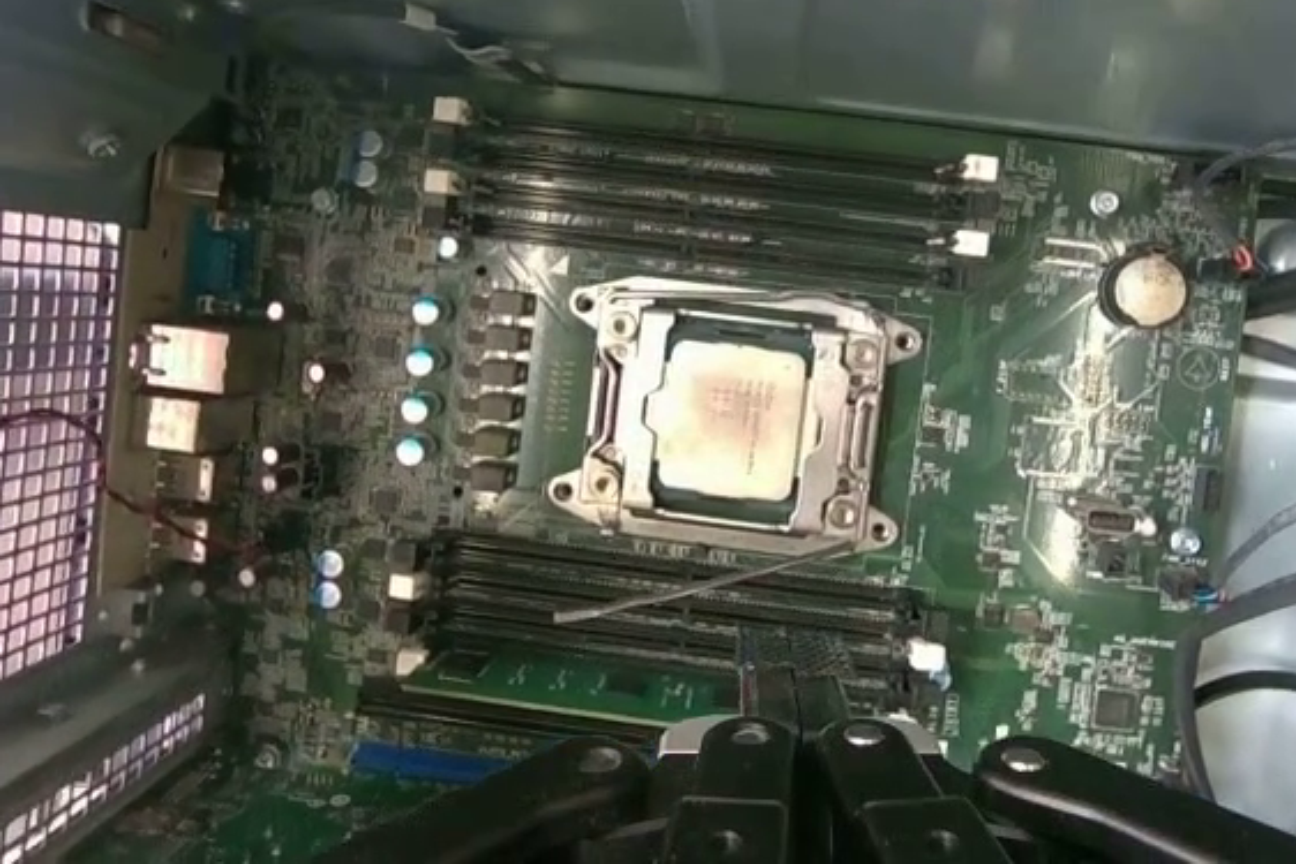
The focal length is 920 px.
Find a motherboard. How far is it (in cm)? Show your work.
Pixel: (577, 355)
Edges: (159, 454), (1205, 562)
Apparent span = sqrt((1205 - 159)^2 + (562 - 454)^2) = 1052 px
Physical span: about 30.7 cm
Depth = focal length * physical span / apparent span = 920 * 30.7 / 1052 = 26.8 cm
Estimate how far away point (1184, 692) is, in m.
0.259
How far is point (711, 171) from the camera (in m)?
0.269
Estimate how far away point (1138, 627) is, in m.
0.269
